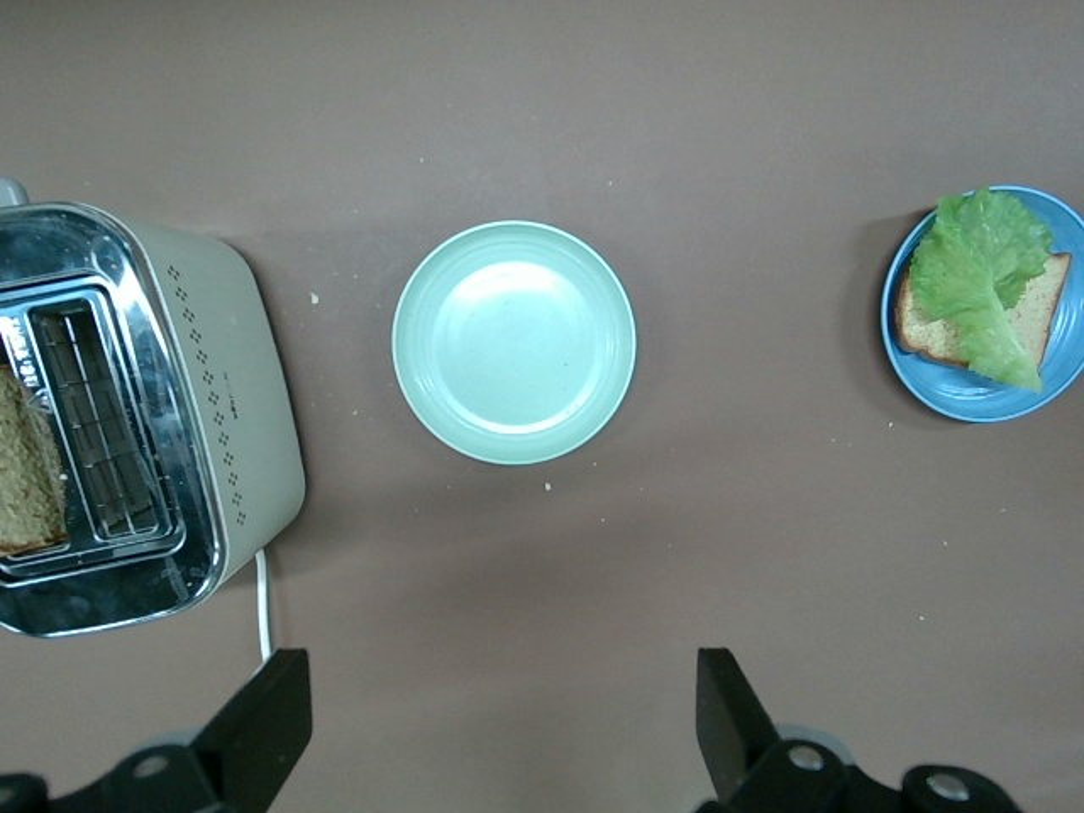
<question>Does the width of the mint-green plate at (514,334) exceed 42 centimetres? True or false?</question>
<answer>false</answer>
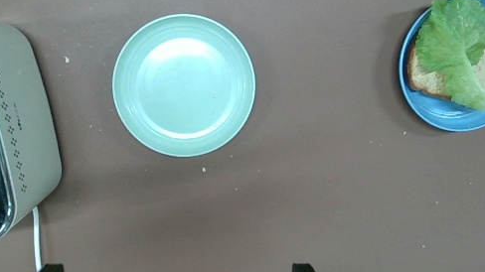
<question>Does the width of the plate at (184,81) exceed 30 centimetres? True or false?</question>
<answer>false</answer>
